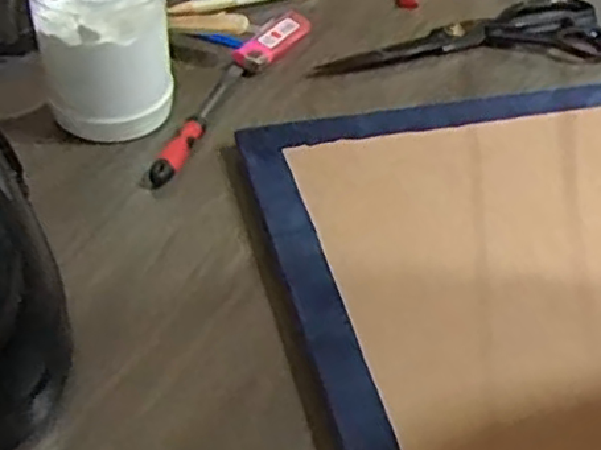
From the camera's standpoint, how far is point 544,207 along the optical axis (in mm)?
488

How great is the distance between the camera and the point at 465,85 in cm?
60.4

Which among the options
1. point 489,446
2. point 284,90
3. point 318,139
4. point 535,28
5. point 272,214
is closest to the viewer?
point 489,446

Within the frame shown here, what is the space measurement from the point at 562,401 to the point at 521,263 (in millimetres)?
93

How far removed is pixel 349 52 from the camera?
60.3cm

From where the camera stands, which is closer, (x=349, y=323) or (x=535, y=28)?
(x=349, y=323)

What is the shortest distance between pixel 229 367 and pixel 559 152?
0.260 metres

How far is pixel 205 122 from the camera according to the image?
0.535 m

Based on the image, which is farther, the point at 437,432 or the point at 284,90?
the point at 284,90

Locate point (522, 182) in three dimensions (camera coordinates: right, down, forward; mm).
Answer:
(137, -26, 502)

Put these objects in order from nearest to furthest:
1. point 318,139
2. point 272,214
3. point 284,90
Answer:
point 272,214, point 318,139, point 284,90

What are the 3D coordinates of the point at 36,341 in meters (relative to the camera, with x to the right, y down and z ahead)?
(-0.123, 0.054, 0.395)

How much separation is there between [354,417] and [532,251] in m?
0.153

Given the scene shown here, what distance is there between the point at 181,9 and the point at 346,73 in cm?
13.2

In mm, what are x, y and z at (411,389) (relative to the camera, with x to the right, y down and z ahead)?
(53, 79, 397)

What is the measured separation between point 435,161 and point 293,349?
165mm

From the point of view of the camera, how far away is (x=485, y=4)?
668mm

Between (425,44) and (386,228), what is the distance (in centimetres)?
20.6

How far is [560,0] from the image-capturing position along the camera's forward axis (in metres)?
0.674

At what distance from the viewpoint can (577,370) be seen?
408 mm

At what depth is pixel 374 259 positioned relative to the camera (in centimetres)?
45.6

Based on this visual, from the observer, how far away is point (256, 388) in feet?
1.301

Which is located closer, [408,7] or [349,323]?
[349,323]
